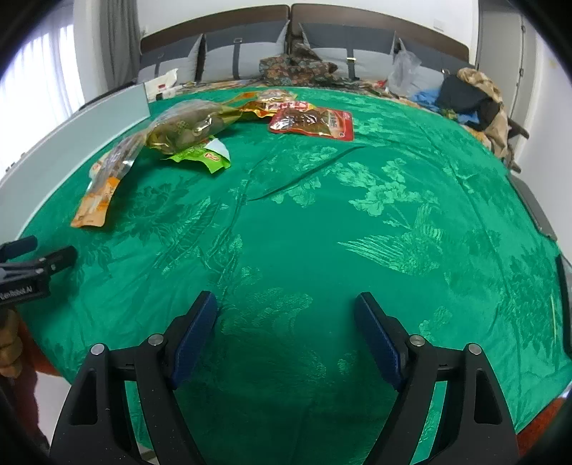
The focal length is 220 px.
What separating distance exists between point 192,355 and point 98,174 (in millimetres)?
234

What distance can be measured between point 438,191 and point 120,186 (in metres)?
0.365

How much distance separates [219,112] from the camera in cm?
23.7

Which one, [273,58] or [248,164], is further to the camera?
[273,58]

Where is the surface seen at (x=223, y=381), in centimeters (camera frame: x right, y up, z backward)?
(-3.0, -7.3, -9.2)

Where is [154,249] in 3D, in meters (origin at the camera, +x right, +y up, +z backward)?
(-0.097, -0.009, -0.148)

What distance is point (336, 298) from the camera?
0.122m

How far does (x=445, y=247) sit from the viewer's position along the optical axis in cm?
14.3

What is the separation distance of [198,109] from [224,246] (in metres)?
0.182

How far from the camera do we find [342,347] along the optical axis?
0.103 meters

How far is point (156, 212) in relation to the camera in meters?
0.175

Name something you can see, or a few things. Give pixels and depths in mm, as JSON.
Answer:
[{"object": "red packet", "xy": [311, 123], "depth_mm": 275}, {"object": "walnut bag", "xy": [102, 182], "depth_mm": 162}, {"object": "gold bag", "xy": [190, 127], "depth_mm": 219}, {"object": "green packet", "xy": [200, 157], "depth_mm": 204}]

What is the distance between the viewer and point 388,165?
0.222m

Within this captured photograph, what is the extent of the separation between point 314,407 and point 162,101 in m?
0.833

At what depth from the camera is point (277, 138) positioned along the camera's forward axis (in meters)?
0.263

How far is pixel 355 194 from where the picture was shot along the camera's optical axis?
0.185 metres

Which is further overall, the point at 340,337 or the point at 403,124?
the point at 403,124

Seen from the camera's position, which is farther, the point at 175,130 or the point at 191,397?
the point at 175,130
